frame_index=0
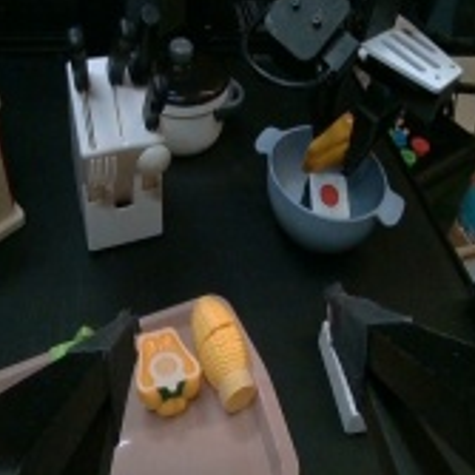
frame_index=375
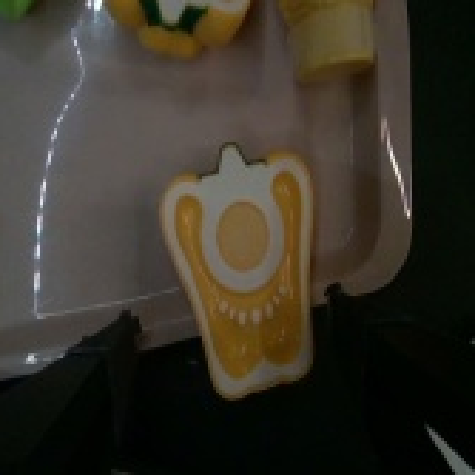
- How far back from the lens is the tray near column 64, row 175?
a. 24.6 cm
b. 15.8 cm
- b.
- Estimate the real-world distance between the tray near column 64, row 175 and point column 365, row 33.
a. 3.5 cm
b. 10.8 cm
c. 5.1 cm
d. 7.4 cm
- b.
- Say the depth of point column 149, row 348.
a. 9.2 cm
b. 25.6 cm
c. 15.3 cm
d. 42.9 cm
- c.
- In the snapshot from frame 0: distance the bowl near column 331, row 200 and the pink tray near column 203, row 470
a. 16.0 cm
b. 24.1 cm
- b.
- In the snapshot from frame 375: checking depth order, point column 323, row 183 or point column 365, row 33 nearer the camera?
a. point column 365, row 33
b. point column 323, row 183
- a.
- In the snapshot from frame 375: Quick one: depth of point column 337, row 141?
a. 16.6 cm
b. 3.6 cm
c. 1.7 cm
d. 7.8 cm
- a.
